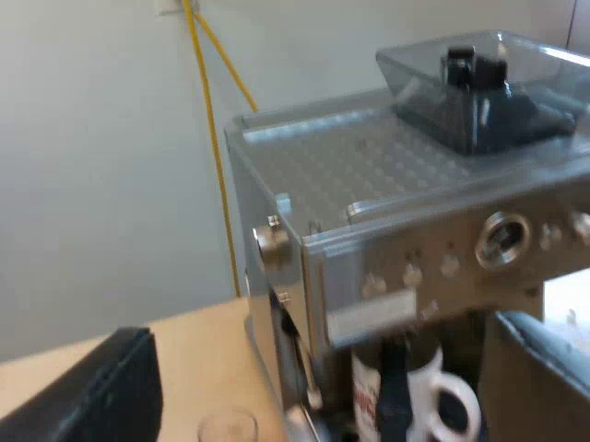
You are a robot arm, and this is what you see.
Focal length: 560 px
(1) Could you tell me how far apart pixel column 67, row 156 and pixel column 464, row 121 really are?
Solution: Around 824 mm.
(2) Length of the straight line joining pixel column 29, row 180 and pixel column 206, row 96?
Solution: It's about 356 mm.
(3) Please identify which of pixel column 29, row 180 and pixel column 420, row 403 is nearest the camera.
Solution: Should be pixel column 420, row 403.
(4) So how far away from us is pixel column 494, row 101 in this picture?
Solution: It's about 412 mm away.
